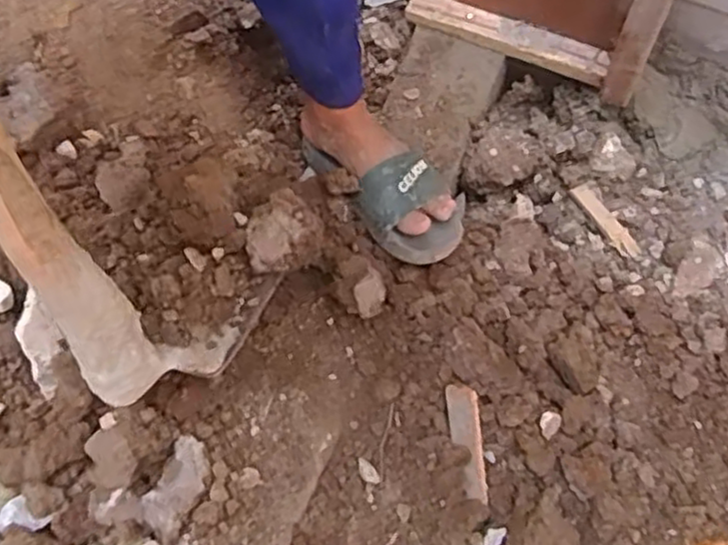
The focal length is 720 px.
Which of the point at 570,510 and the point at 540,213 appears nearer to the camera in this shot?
the point at 570,510

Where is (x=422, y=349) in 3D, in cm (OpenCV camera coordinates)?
(6.8, 8.7, 81.9)

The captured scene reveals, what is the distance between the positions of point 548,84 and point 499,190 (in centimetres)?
19.7

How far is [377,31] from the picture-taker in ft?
3.214

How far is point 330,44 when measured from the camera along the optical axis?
2.429 feet

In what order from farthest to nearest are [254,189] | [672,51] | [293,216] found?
[672,51] > [254,189] > [293,216]

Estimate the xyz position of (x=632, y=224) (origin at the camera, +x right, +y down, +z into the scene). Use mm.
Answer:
(347, -62, 900)

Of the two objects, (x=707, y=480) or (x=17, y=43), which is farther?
(x=17, y=43)

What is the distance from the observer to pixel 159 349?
2.380 feet

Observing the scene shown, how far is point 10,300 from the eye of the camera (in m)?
0.810

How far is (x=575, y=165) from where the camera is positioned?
939mm

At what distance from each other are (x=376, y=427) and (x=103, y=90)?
20.79 inches

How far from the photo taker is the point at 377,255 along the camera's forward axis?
2.797ft

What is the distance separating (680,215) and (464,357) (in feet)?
1.200

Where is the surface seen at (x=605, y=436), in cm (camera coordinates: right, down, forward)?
(26.7, 18.1, 78.5)

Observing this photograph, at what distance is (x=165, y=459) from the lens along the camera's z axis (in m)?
0.799

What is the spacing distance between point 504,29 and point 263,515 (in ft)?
2.234

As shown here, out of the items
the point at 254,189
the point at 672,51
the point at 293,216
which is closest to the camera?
the point at 293,216

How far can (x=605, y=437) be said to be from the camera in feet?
2.576

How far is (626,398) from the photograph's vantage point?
2.734 ft

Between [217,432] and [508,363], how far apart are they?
0.329 metres

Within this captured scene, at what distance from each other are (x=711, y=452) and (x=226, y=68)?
2.418 ft

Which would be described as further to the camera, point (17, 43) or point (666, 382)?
point (17, 43)
